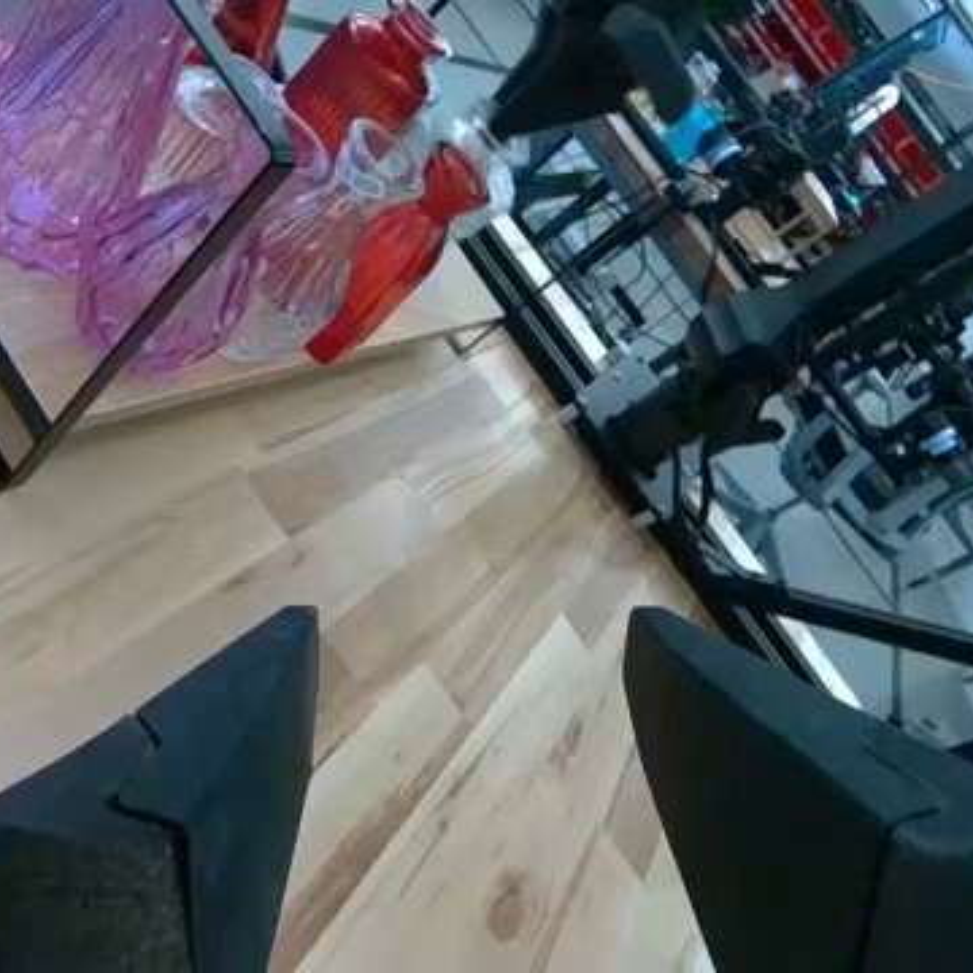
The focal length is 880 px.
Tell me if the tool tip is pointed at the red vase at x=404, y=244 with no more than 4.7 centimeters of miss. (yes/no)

Yes

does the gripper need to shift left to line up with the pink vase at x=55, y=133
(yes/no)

Yes

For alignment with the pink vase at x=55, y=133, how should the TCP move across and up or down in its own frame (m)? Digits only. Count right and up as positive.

[-0.133, 0.070]

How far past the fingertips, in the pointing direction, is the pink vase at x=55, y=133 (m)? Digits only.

0.230

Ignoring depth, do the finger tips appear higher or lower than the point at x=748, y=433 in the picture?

Lower

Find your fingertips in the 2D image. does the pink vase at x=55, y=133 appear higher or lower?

Higher

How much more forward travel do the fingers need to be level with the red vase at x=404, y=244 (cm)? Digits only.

32.2

